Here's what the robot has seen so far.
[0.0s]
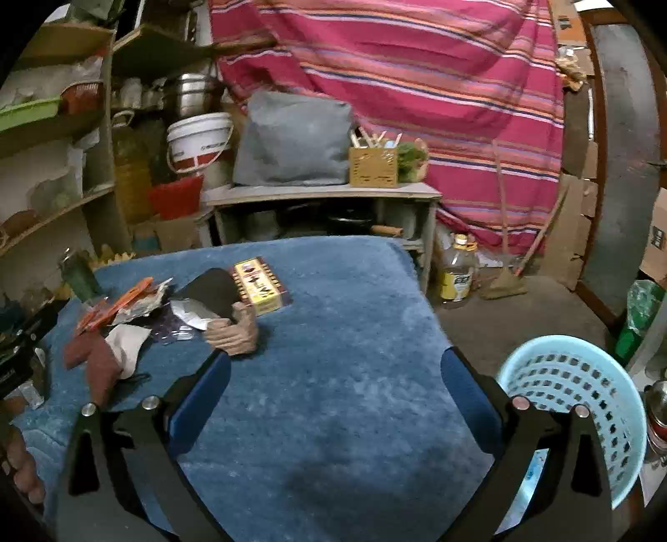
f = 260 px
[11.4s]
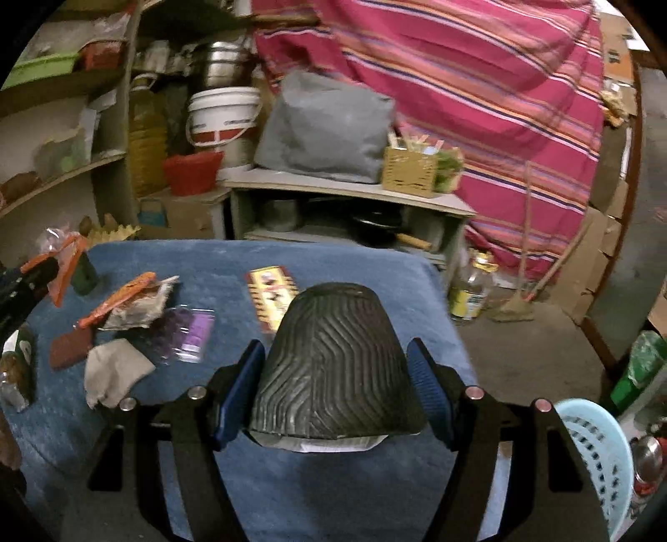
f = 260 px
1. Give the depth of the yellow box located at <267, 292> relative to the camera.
around 0.311 m
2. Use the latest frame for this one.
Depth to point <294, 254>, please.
around 0.418 m
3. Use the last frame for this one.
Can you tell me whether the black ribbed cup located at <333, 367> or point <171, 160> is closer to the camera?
the black ribbed cup located at <333, 367>
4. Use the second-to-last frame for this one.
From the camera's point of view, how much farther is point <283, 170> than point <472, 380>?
around 0.751 m
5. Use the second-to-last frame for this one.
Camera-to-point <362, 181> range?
around 0.765 m
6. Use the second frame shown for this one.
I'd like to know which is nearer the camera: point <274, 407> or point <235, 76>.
point <274, 407>
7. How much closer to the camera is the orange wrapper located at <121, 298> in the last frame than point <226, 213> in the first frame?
0.582 m
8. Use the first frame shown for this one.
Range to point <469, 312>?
around 1.045 m
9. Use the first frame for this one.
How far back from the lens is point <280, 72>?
around 0.826 m
